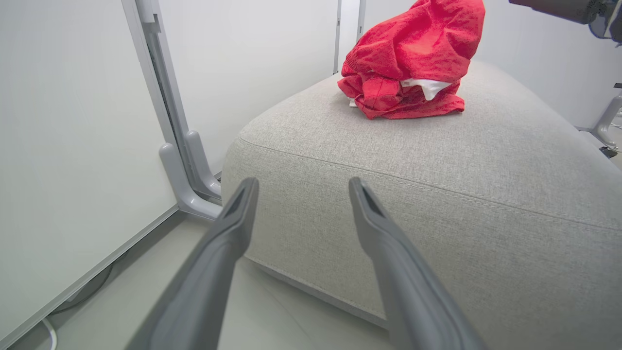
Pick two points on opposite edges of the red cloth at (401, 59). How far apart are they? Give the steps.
Real span ≈ 15.9 cm
Opposite edges: (346, 59), (470, 59)
Apparent span = 470 - 346 = 124 px
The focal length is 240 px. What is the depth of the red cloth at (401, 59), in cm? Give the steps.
Depth = focal length * real span / apparent span = 240 * 15.9 / 124 = 30.8 cm
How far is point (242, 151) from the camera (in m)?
0.360
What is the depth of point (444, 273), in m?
0.254
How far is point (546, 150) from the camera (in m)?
0.266
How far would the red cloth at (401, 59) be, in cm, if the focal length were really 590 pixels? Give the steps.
Depth = focal length * real span / apparent span = 590 * 15.9 / 124 = 75.7 cm
